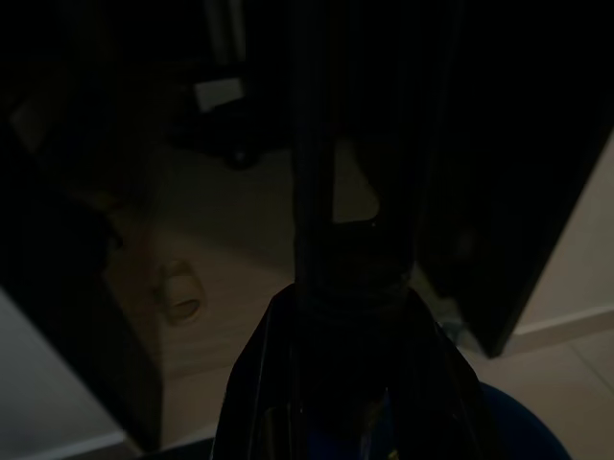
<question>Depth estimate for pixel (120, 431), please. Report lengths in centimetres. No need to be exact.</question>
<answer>69 centimetres.</answer>
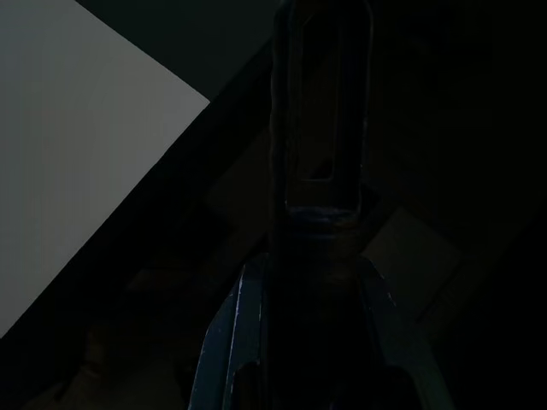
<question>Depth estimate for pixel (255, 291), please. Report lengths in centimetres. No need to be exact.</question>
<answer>8 centimetres.</answer>
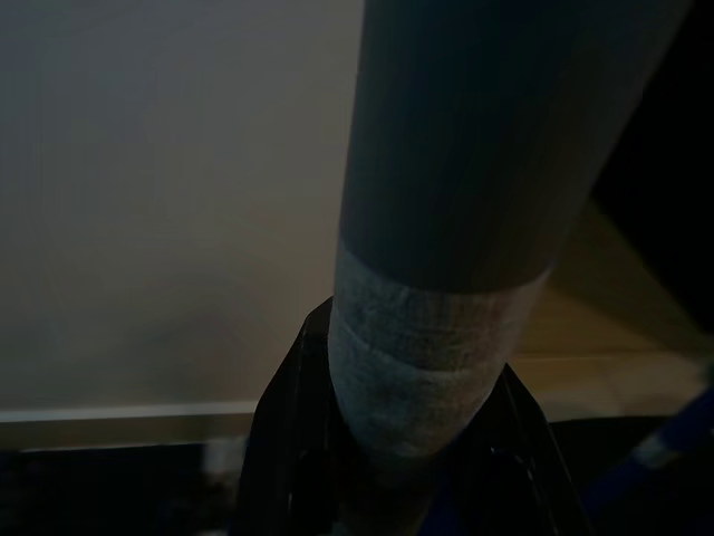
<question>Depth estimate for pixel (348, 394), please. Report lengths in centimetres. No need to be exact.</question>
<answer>6 centimetres.</answer>
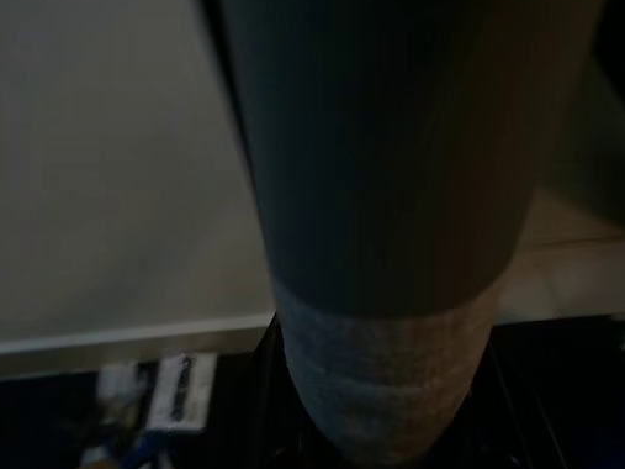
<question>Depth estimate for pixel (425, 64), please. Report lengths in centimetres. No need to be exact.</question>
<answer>4 centimetres.</answer>
